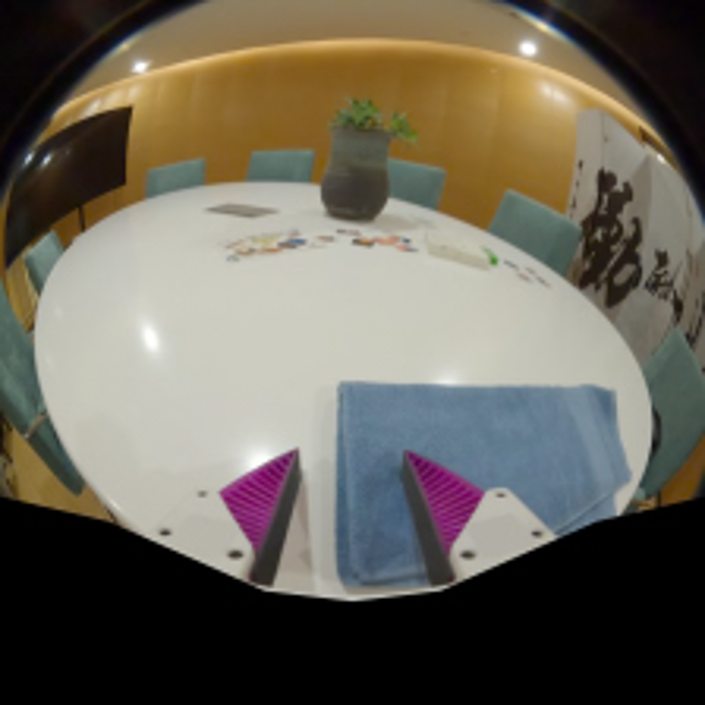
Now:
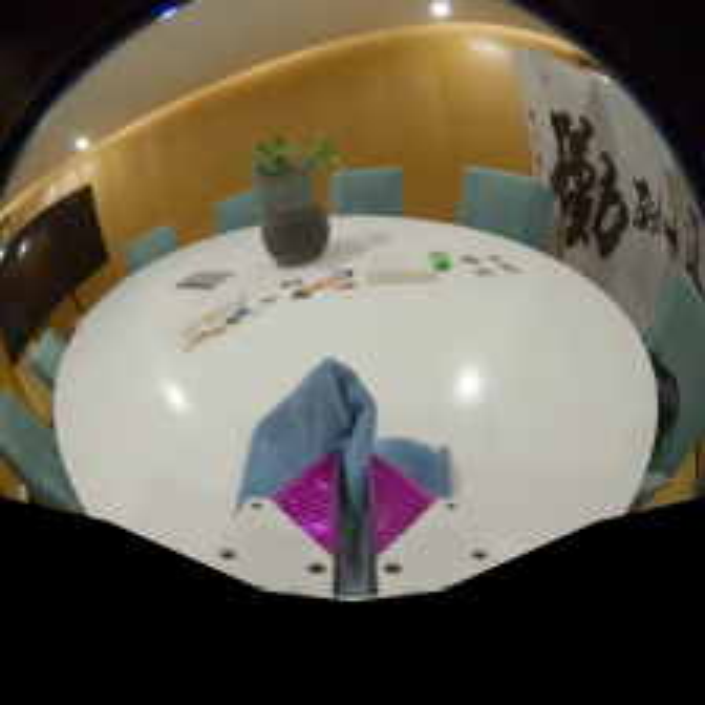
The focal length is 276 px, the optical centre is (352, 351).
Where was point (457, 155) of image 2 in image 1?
[494, 177]
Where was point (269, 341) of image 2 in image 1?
[335, 270]
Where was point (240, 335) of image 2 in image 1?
[296, 260]
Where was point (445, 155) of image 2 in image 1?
[482, 174]
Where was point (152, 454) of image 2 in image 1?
[179, 352]
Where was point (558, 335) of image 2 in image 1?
[584, 341]
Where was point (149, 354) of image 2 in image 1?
[178, 257]
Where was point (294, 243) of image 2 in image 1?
[355, 198]
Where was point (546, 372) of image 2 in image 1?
[579, 363]
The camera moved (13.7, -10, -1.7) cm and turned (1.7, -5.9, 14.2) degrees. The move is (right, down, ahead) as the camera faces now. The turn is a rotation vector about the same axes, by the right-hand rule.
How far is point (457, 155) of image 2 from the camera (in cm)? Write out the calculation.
In image 1: (494, 177)
Lens distortion: too large to triangulate
Depth by eye ≈ 186.7 cm
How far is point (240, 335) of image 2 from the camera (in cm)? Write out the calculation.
In image 1: (296, 260)
Lens distortion: too large to triangulate
Depth by eye ≈ 51.6 cm
